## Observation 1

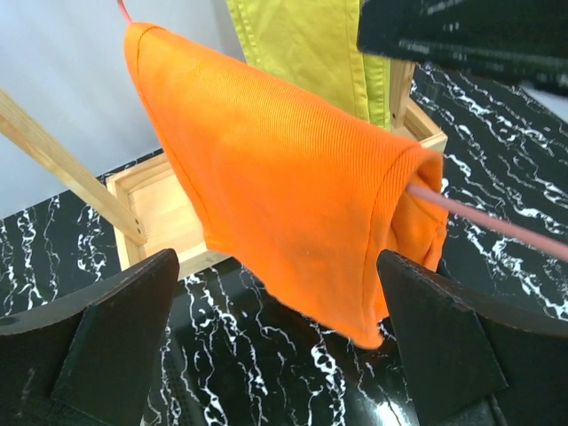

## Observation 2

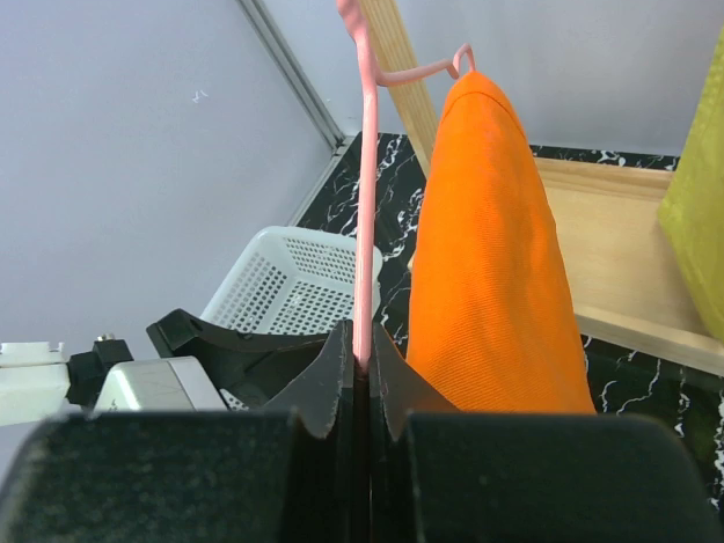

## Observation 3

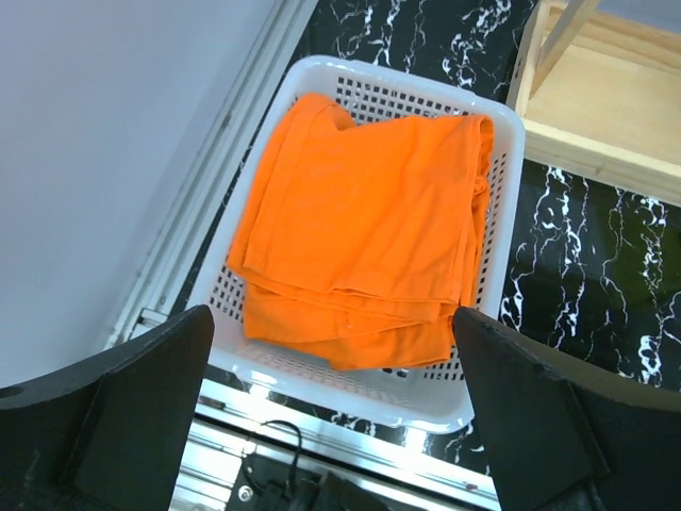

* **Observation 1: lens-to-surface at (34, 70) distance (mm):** 523
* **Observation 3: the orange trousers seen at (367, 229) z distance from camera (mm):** 420
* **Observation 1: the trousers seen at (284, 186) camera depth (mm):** 190
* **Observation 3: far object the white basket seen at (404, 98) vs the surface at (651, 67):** surface at (651, 67)
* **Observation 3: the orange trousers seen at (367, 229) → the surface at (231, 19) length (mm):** 364
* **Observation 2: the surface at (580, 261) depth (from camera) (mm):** 618
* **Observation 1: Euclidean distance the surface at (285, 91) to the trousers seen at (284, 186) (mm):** 50
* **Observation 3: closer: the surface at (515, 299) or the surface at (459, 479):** surface at (459, 479)
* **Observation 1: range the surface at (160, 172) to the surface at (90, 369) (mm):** 637
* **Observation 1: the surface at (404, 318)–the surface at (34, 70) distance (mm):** 640
